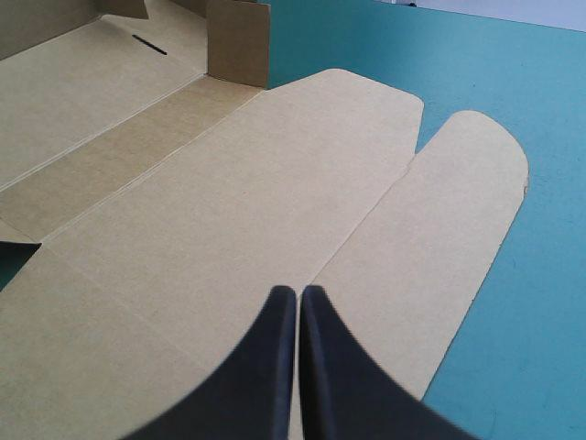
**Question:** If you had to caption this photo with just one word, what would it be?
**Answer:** Cardboard

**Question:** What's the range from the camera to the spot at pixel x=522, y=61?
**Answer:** approx. 0.571m

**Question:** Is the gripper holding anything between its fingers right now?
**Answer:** No, nothing visible

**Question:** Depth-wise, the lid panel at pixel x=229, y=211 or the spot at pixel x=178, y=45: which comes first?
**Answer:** the lid panel at pixel x=229, y=211

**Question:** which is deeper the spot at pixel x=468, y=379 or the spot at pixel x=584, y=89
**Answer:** the spot at pixel x=584, y=89

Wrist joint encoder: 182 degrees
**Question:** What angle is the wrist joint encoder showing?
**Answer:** The wrist joint encoder is showing 182 degrees.

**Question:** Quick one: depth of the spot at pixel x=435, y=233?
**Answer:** approx. 0.359m

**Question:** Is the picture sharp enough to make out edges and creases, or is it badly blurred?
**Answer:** It is reasonably sharp, with edges and creases easy to make out.

